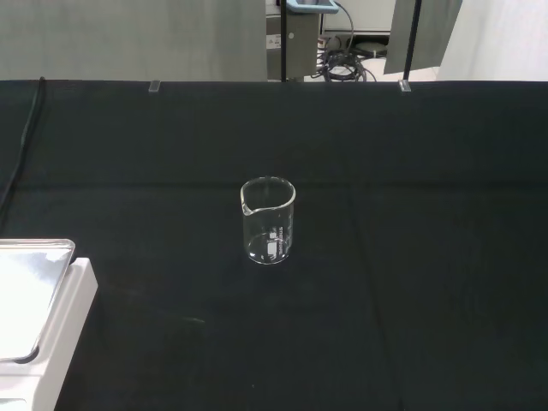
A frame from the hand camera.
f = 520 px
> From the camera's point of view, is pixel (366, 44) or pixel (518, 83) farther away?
Pixel (366, 44).
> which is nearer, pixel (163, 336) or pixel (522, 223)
Pixel (163, 336).
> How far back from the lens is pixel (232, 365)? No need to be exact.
57 centimetres.
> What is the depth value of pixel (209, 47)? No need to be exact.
155 centimetres.
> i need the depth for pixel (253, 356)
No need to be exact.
58 centimetres.
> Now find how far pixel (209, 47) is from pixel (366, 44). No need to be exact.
112 centimetres.
